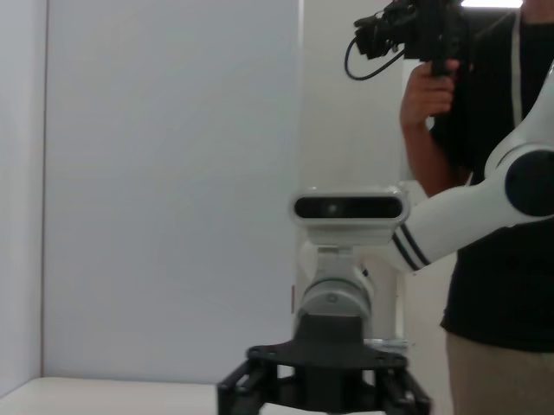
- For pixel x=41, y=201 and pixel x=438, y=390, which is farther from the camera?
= pixel x=438, y=390
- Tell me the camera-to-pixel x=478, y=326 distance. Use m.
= 0.858
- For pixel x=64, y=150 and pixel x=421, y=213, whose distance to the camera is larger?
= pixel x=64, y=150
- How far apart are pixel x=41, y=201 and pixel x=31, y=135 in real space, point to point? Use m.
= 0.101
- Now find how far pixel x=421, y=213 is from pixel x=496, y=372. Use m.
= 0.424
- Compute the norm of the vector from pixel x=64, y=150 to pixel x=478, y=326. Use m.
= 0.708
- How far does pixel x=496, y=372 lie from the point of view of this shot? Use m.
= 0.850
